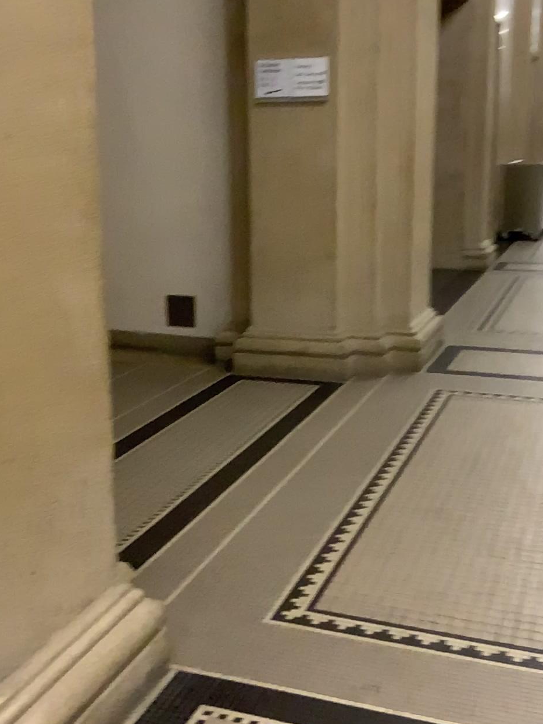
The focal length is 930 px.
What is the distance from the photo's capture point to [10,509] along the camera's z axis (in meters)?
1.93

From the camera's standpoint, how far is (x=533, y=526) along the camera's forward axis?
3.35m

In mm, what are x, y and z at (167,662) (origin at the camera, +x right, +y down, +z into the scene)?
(-277, 798, 2502)

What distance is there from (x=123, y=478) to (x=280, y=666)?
61.8 inches

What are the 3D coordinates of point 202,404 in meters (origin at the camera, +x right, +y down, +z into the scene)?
(-0.37, 0.23, 5.00)

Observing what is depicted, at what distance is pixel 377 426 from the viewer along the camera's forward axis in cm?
453

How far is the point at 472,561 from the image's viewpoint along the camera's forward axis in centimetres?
308

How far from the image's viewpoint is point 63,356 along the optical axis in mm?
2081

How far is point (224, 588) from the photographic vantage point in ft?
9.58

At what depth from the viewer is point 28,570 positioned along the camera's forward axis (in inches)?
79.0

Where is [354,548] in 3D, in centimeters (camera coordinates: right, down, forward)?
(28, 63, 319)

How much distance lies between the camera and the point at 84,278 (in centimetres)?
211

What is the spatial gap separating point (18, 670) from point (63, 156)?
1105 millimetres

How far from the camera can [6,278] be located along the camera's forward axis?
72.8 inches
